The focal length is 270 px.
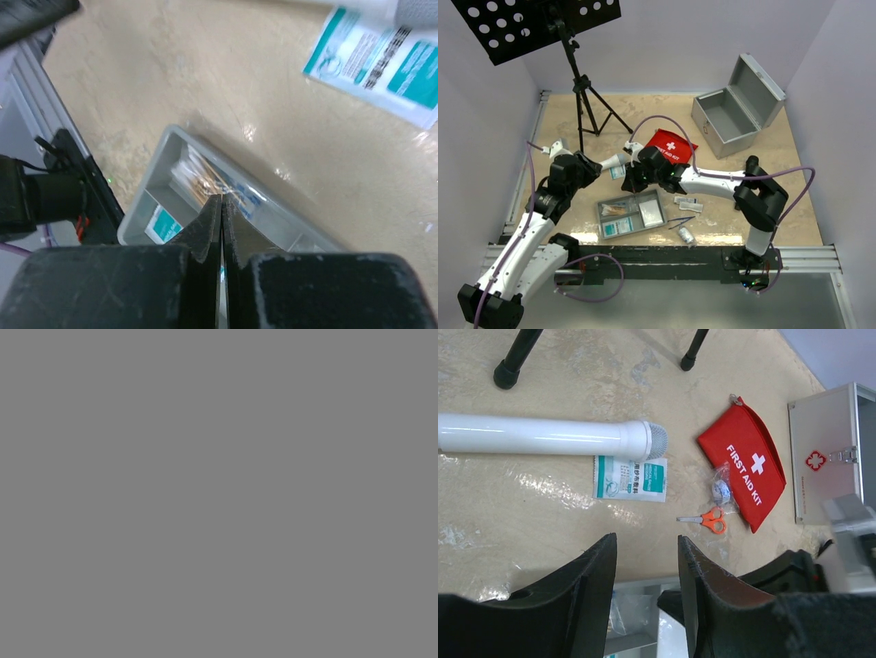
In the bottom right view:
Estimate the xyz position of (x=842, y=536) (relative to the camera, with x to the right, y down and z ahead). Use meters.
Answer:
(0.114, 0.026, 0.166)

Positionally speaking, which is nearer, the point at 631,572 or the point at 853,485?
the point at 631,572

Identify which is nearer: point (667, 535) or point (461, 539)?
point (461, 539)

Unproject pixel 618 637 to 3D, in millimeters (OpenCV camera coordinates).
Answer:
(-50, 164, 308)

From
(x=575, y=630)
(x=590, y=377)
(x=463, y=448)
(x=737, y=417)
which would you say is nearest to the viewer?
(x=575, y=630)

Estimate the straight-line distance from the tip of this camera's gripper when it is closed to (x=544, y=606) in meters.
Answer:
0.095

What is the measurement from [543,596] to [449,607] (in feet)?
0.120

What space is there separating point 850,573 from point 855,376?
670 millimetres

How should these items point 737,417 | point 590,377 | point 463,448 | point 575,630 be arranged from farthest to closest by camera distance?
1. point 737,417
2. point 590,377
3. point 463,448
4. point 575,630

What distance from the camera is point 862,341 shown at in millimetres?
551

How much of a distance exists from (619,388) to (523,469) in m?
0.149

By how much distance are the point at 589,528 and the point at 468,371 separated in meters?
0.185

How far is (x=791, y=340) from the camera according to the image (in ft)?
1.876

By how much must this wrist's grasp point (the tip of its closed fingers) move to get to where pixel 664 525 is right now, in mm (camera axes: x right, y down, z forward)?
(12, 15, 208)

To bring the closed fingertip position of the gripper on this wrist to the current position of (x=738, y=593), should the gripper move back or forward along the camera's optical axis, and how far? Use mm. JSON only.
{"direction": "back", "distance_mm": 76}

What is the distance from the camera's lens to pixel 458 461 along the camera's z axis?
232mm

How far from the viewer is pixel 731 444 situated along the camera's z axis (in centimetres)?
40.1

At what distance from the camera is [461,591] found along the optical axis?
0.755 ft

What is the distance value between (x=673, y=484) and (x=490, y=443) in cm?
21.8

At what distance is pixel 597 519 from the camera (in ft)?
0.996

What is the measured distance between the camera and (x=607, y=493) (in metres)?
0.308

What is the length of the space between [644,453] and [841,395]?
1.308 feet

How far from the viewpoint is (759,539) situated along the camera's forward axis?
0.474m

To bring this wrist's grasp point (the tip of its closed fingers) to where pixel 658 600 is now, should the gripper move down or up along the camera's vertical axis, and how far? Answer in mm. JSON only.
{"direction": "down", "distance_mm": 70}

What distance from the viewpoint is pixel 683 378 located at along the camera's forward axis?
1.262ft

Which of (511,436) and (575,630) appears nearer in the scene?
(575,630)

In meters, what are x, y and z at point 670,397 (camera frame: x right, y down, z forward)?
(0.012, -0.137, 0.370)
